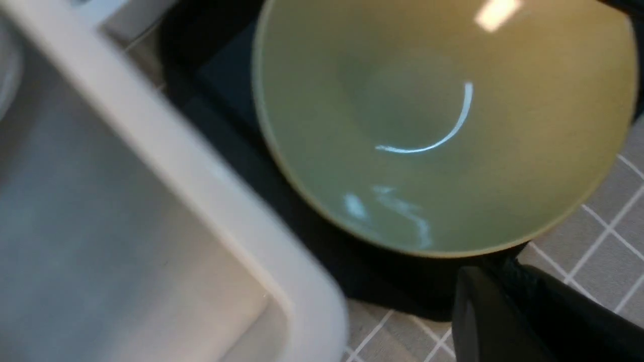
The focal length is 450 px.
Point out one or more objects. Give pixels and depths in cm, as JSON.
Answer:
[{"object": "yellow bowl", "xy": [442, 126], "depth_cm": 32.8}, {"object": "whitish tub", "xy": [201, 176], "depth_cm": 19.4}, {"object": "black tray", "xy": [237, 100], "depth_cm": 33.8}]

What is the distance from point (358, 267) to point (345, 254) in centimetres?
1.3

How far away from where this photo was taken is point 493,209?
27.6cm

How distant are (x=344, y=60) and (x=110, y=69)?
16.4cm

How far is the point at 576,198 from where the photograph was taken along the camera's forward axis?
0.250 metres

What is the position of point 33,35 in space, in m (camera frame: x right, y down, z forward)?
(-0.128, -0.066, 0.201)

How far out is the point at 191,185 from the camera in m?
0.193

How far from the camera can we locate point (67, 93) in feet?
1.106

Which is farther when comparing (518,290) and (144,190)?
(144,190)

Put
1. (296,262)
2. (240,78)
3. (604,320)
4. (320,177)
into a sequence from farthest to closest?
(240,78)
(320,177)
(296,262)
(604,320)

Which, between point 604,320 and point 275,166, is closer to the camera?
point 604,320

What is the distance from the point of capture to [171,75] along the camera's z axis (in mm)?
330

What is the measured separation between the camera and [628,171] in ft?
1.114

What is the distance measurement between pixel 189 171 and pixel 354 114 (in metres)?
0.156

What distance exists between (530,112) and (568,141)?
0.035 metres

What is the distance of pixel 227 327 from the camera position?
0.318m

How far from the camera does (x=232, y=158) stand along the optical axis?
31.9cm

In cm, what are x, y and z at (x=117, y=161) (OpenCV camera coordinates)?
(-15.0, -1.9, 33.2)
